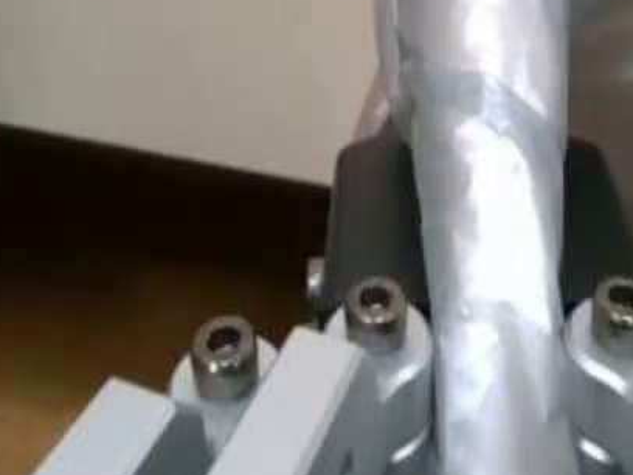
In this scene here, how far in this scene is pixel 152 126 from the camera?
314 millimetres

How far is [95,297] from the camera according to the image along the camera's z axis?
1.883 ft

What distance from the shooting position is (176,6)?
0.29 meters

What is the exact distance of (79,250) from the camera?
0.60 metres

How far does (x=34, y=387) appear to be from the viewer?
1.697 ft

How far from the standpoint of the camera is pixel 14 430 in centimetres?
49.6

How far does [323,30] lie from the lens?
29.2 centimetres
